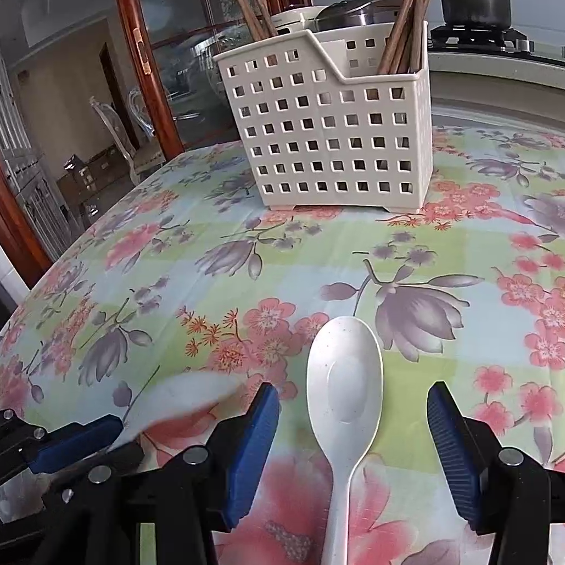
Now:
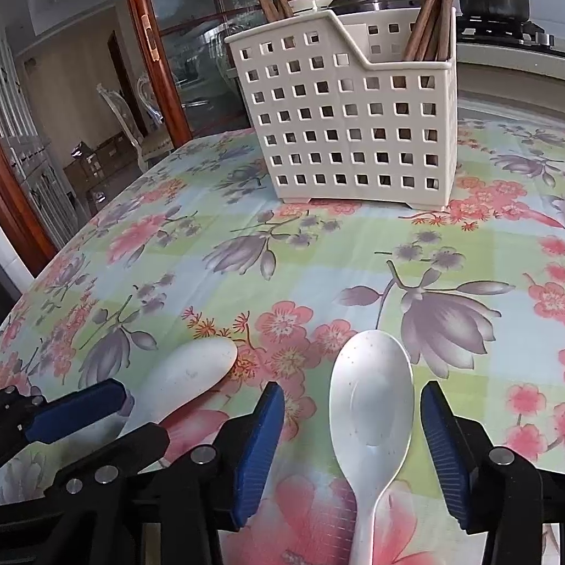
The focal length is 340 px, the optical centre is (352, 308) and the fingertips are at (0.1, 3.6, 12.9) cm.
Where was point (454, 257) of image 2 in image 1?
[427, 254]
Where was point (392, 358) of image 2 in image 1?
[363, 341]
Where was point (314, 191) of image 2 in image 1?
[298, 199]
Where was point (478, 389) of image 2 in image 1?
[446, 371]
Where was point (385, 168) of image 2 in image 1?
[362, 175]
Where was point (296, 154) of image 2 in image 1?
[280, 164]
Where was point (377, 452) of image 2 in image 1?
[351, 427]
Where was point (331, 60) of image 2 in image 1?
[310, 75]
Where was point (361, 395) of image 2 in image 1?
[336, 375]
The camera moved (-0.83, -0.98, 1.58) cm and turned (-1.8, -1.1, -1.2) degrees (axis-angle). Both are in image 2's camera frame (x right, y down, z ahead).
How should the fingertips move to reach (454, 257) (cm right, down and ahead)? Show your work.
Same point in image 1: (427, 254)
Lens distortion: too large to triangulate
Depth ≈ 20.0 cm
Right of the camera ≈ 6.3 cm
Down from the camera ≈ -3.2 cm
From the fingertips = (right, down, depth) - fingertips = (6.3, -3.2, 20.0) - (0.1, 3.6, 12.9) = (6.2, -6.8, 7.1) cm
Between the fingers? no
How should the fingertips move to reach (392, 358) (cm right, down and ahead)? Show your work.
Same point in image 1: (363, 341)
Lens distortion: small
Without the rotation = (363, 341) rotated by (1.8, 1.1, 1.2) degrees = (369, 331)
Disparity in y = 331 - 358 = -27 px
Pixels from centre = 331 - 308 = 23 px
Depth = (focal length × move down - pixels from centre × move ahead) / disparity = (340 × (-0.98) - 23 × 1.58) / (-27) = (-333.2 - 36.34) / (-27) = -369.54 / (-27) = 13.7 cm
Right of the camera = (x - centre x) × depth / focal length = (392 - 352) × 13.7 / 340 = 1.6 cm
Down from the camera = (y - centre y) × depth / focal length = (358 - 308) × 13.7 / 340 = 2.0 cm
From the fingertips = (right, down, depth) - fingertips = (1.6, 2.0, 13.7) - (0.1, 3.6, 12.9) = (1.5, -1.6, 0.8) cm
Between the fingers? maybe
